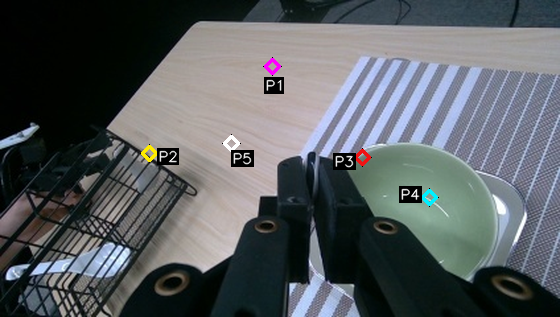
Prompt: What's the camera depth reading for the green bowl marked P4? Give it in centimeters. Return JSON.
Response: {"answer_cm": 25.6}

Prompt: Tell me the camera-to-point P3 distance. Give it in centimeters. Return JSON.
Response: {"answer_cm": 25.3}

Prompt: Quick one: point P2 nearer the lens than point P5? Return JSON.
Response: {"answer": false}

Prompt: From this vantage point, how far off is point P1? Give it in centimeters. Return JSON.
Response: {"answer_cm": 49.2}

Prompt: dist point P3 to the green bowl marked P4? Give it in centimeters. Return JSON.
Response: {"answer_cm": 7.1}

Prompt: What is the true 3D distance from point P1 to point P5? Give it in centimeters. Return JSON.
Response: {"answer_cm": 15.6}

